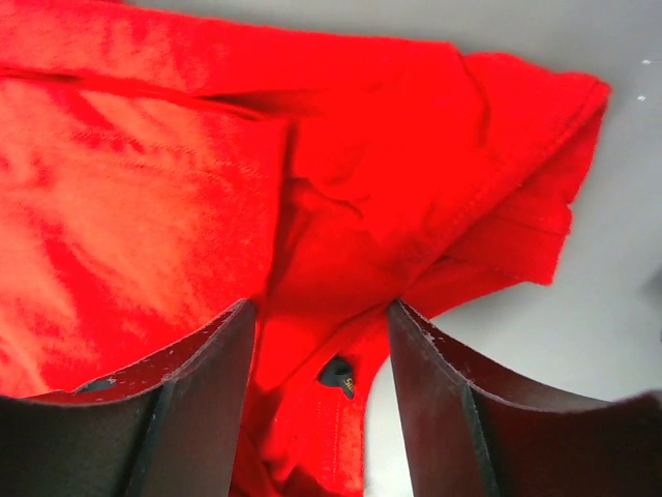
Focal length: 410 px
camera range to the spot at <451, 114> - 4.3 inches.
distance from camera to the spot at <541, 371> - 5.9 inches.
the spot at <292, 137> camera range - 4.7 inches.
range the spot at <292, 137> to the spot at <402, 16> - 1.7 inches.
